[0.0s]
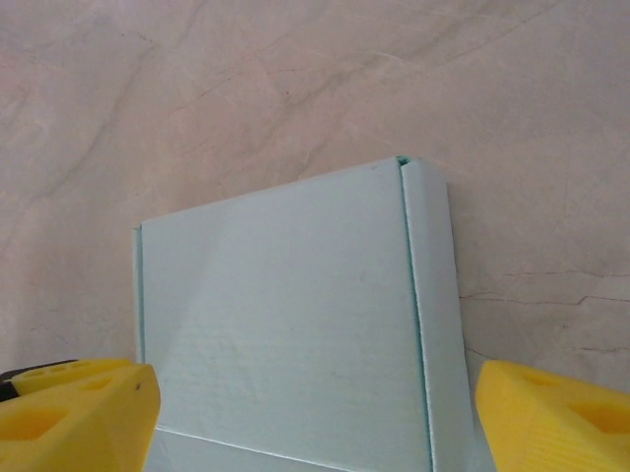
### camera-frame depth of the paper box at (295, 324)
14.0 cm

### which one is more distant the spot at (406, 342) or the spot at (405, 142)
the spot at (405, 142)

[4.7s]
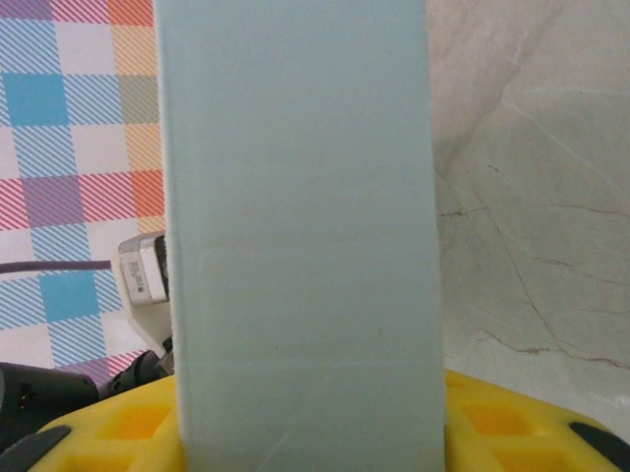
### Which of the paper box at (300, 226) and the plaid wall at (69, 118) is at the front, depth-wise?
the paper box

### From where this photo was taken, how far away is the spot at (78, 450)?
5.9 cm

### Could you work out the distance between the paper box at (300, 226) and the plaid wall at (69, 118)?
78.4 cm

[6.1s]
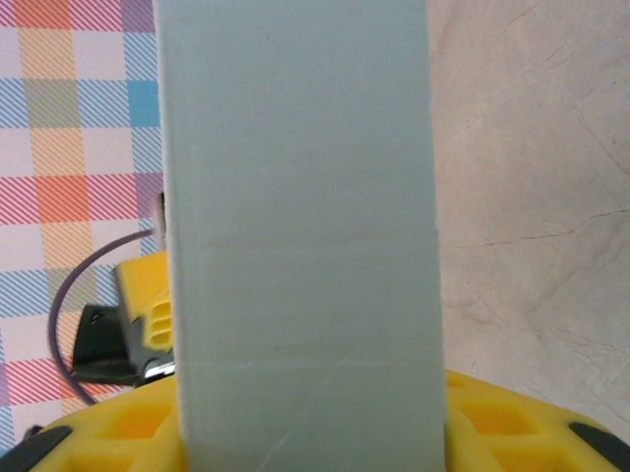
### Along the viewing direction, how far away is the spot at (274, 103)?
5.9 cm

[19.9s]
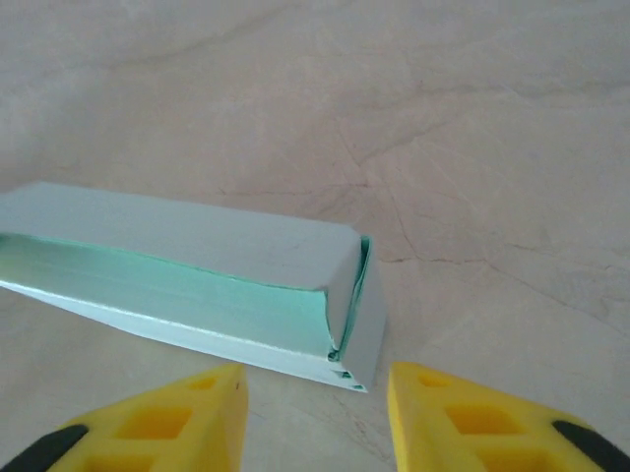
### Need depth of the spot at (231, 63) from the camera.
31.3 cm

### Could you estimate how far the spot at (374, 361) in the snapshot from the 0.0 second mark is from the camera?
12.2 cm

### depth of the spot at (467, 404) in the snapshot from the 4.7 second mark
7.0 cm

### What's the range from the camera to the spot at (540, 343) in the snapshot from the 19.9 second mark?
19.3 cm

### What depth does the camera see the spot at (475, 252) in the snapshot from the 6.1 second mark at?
26.1 cm

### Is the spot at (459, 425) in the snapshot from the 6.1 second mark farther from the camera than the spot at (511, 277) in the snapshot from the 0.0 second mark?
no

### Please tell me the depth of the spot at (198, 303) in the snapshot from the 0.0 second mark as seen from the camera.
17.1 cm

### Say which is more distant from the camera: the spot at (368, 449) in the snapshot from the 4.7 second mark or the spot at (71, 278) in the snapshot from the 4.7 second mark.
the spot at (71, 278) in the snapshot from the 4.7 second mark

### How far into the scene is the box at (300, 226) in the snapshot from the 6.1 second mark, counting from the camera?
6.0 cm

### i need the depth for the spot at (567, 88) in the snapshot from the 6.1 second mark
18.3 cm

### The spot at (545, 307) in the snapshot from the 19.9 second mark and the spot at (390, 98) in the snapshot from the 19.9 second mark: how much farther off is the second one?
6.9 cm

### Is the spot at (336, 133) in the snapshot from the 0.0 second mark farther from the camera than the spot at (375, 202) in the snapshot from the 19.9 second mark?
no

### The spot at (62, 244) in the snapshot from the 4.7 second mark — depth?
69.7 cm

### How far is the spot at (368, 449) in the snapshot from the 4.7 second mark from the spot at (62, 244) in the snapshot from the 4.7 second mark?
78.5 cm

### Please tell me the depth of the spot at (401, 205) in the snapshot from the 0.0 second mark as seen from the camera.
12.0 cm

